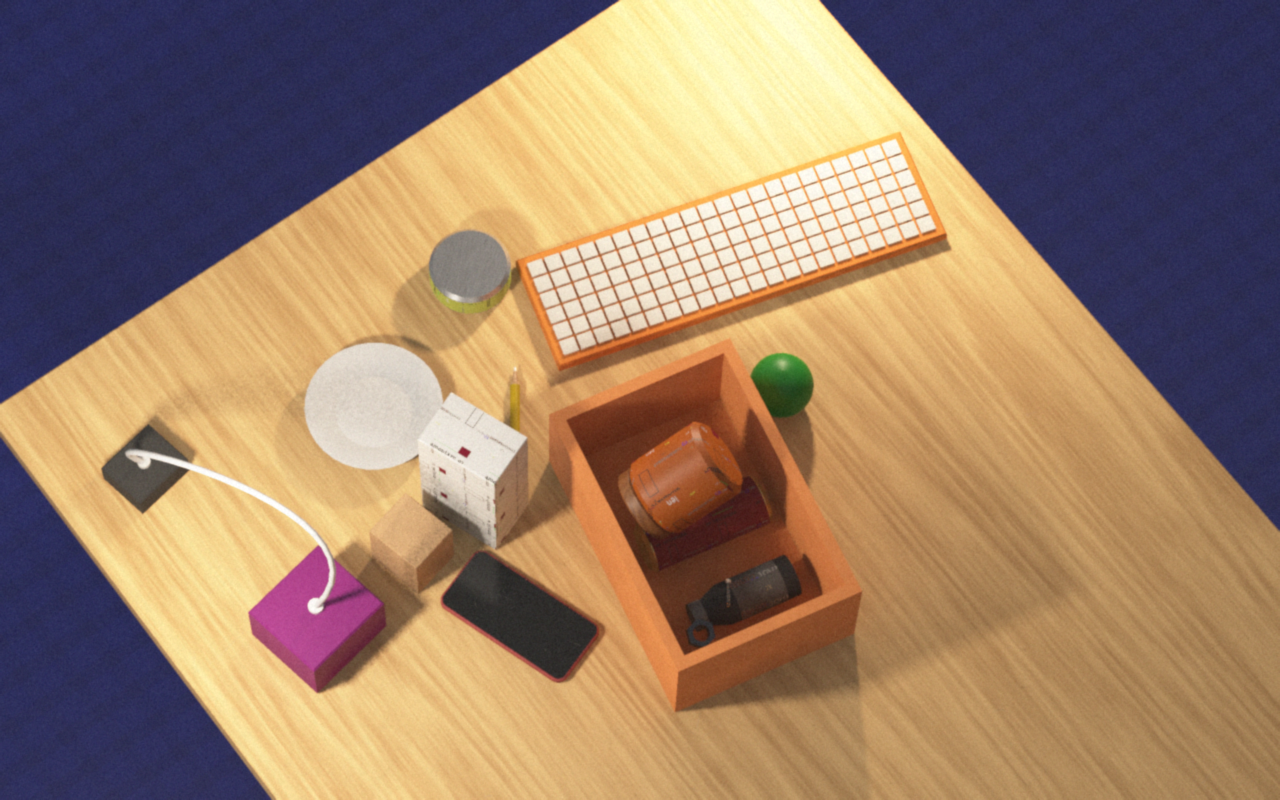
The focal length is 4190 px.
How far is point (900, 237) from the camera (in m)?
4.377
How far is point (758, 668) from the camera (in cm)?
417.7
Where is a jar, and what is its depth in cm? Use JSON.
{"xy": [680, 481], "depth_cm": 411.8}
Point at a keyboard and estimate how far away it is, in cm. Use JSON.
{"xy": [730, 250], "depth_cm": 436.7}
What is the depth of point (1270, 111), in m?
5.440
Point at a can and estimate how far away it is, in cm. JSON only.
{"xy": [708, 528], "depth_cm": 420.4}
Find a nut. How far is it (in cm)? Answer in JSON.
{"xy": [708, 629], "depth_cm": 416.8}
